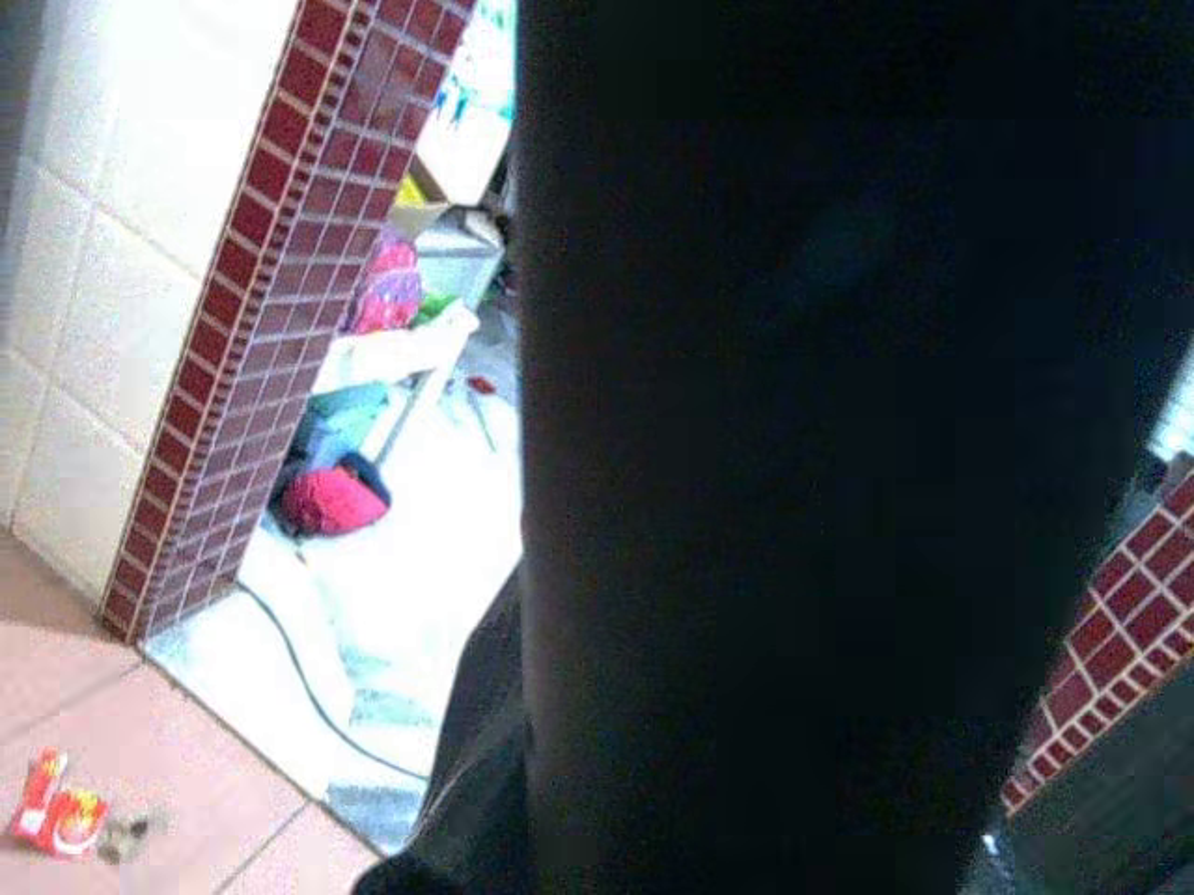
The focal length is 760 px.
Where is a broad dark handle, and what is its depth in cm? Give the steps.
Location: (801, 448)
Edge pixels: (525, 446), (1138, 446)
Size in pixels = 1138 - 525 = 613 px
Actual size ~ 4.8 cm
Distance = focal length * actual size / size in pixels = 760 * 4.8 / 613 = 6.0 cm
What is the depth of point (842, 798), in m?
0.068
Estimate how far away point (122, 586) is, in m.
0.948
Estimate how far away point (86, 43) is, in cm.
81.1
